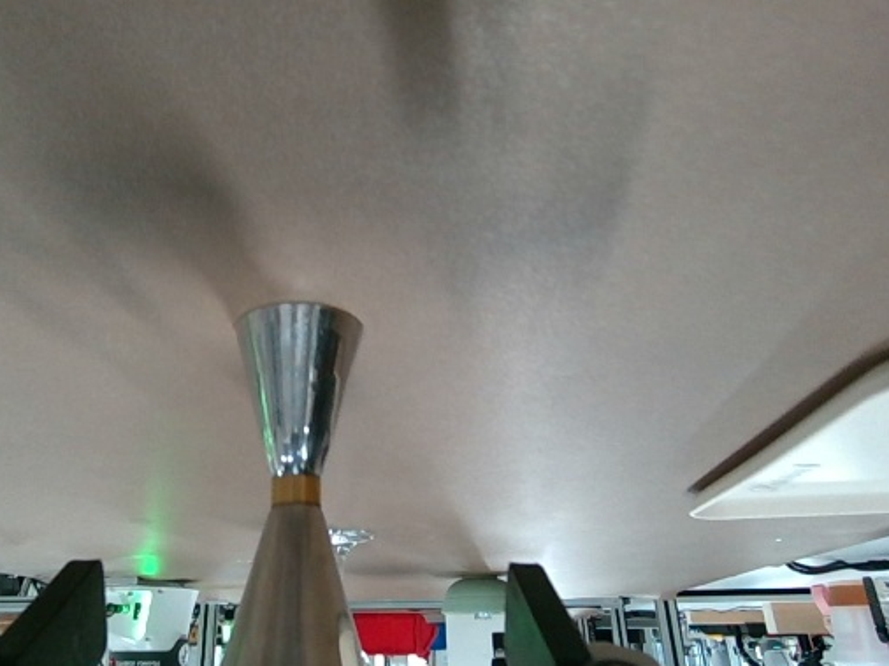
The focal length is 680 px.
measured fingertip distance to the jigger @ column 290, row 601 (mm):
8
